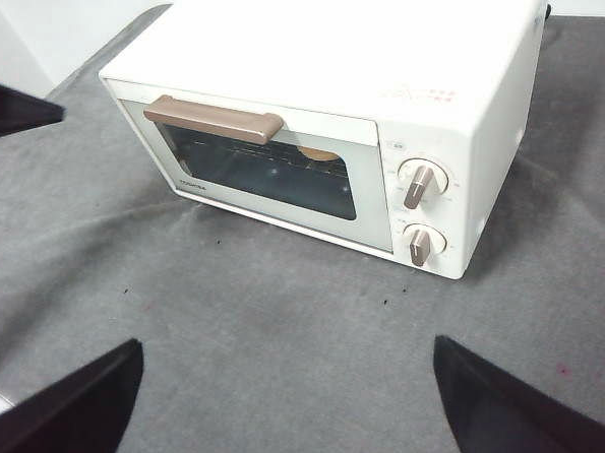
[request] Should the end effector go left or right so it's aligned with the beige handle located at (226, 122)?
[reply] left
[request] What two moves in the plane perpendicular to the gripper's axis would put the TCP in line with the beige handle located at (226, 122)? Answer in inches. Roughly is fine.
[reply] left 2 / up 1
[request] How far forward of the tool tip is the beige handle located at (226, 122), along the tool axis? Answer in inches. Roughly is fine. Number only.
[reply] 11
